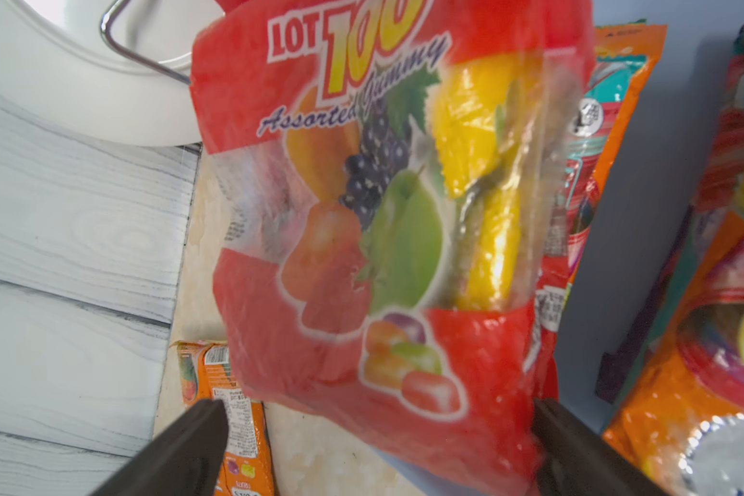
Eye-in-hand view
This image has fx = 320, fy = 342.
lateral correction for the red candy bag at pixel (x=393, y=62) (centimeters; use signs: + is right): +0.7
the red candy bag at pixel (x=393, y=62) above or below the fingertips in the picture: above
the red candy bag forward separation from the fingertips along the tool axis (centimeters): 1.8
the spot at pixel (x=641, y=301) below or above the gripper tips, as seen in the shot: above
